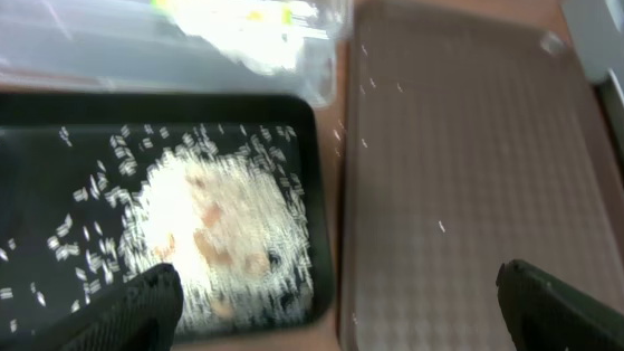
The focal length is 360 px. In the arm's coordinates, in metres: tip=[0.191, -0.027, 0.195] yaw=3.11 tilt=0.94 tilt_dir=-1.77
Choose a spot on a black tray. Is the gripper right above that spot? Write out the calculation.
Black tray: pixel (20, 117)
Going straight down, the gripper lands at: (274, 315)
Gap right in the picture ≈ -0.216 m
Gap up in the picture ≈ 0.139 m
Picture right, in the arm's axes = (cos(yaw), sin(yaw)) = (cos(3.11), sin(3.11)) = (-1.000, 0.032)
Picture up, in the arm's axes = (-sin(yaw), cos(yaw)) = (-0.032, -1.000)
Move = gap right × picture right + gap up × picture up = -0.216 × (-1.000, 0.032) + 0.139 × (-0.032, -1.000) = (0.212, -0.146) m
Goal = tip + move = (0.191, -0.027) + (0.212, -0.146) = (0.403, -0.173) m
Length of the move = √(0.212² + (-0.146)²) = 0.257 m
Lined up (within 0.02 m)? 0.257 ≥ 0.02, so no
